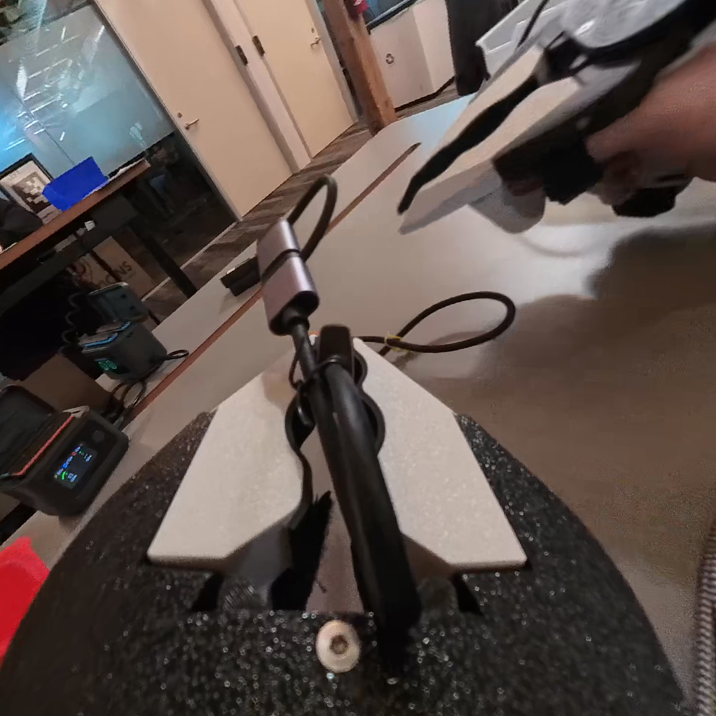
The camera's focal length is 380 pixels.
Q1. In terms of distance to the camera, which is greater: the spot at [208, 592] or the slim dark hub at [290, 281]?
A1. the slim dark hub at [290, 281]

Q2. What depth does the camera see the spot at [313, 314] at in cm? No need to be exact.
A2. 35 centimeters

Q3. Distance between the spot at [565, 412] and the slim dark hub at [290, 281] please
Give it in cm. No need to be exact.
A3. 14 centimeters

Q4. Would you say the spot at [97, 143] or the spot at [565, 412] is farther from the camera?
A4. the spot at [97, 143]

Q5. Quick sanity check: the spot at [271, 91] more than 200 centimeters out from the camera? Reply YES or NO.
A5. YES

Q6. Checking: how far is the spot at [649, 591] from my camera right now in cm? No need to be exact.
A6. 12 centimeters

